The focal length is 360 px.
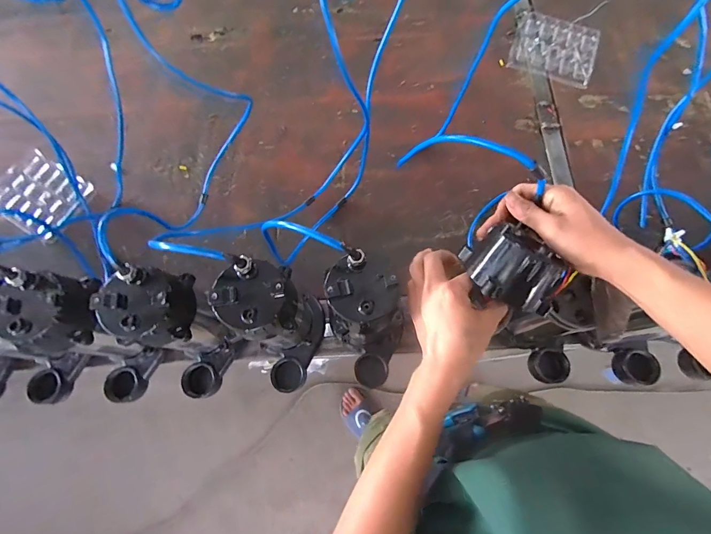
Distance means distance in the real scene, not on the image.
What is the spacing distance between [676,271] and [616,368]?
32.0cm

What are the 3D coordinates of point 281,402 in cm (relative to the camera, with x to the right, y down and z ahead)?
(-28.0, 51.5, 137.7)

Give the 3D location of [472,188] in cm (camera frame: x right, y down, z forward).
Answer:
(22.7, -15.2, 69.9)

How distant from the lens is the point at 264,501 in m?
1.30

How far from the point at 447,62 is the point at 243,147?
48.2 centimetres

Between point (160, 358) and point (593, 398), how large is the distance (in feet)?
4.66

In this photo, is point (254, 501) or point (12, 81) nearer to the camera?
point (12, 81)

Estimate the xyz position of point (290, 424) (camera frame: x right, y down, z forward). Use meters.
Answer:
(-0.245, 0.593, 1.363)

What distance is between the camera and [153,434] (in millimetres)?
1341

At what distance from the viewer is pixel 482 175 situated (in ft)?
2.29

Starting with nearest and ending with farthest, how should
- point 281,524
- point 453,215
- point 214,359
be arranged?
1. point 214,359
2. point 453,215
3. point 281,524

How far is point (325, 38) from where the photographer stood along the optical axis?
0.82 meters

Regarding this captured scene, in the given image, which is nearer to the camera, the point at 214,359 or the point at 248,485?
the point at 214,359

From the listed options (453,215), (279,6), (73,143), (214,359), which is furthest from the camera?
(279,6)

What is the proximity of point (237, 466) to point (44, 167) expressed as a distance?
3.683 ft

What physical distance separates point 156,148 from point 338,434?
1144 mm

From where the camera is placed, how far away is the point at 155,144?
75.4 centimetres

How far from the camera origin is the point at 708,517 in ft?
0.91

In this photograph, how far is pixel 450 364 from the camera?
366mm

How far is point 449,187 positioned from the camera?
0.71 metres

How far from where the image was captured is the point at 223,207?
0.71m

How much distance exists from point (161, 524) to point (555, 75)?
1822 mm

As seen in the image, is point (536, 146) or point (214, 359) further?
point (536, 146)
